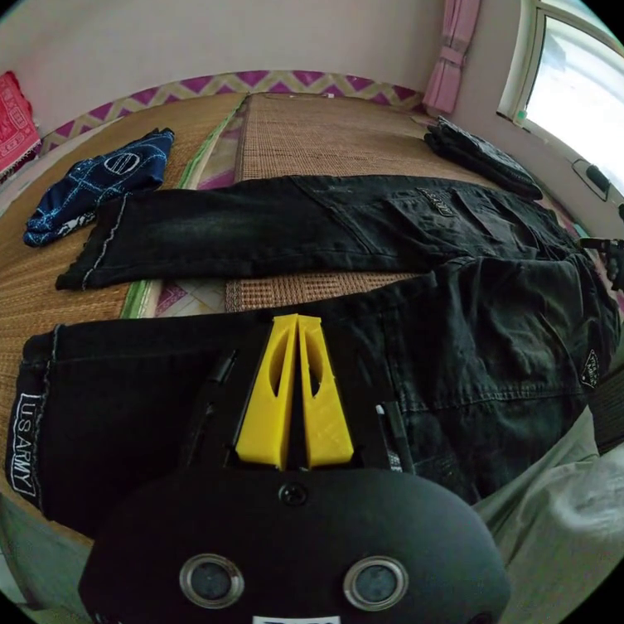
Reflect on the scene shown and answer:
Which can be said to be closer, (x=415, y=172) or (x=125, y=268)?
(x=125, y=268)

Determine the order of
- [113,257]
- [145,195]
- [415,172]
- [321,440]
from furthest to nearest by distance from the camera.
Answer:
[415,172] → [145,195] → [113,257] → [321,440]

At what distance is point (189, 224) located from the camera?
0.845 feet

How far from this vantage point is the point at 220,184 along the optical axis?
0.365 m

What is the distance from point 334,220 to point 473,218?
30.7 centimetres

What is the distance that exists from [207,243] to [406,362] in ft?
0.789

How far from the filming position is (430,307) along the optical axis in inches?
8.64

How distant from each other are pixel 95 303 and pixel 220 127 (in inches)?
26.14

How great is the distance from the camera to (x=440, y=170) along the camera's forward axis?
51.3cm

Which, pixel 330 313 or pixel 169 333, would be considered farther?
pixel 330 313

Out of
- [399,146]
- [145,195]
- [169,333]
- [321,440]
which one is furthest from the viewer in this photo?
[399,146]

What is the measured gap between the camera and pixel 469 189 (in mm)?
460

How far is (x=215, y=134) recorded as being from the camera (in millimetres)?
501

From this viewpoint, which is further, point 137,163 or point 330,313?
point 137,163

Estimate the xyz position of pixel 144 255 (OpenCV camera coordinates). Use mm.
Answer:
(-186, -64, 217)

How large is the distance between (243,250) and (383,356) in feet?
0.589

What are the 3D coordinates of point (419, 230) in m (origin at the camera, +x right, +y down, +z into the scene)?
(0.153, -0.114, 0.301)

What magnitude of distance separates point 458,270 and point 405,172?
13.49 inches

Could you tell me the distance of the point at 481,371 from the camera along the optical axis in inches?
7.65

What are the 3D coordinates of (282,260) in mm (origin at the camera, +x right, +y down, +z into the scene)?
(-31, -55, 244)

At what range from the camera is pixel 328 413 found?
0.073m

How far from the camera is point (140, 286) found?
0.199 m

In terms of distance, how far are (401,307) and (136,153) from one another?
0.493 metres
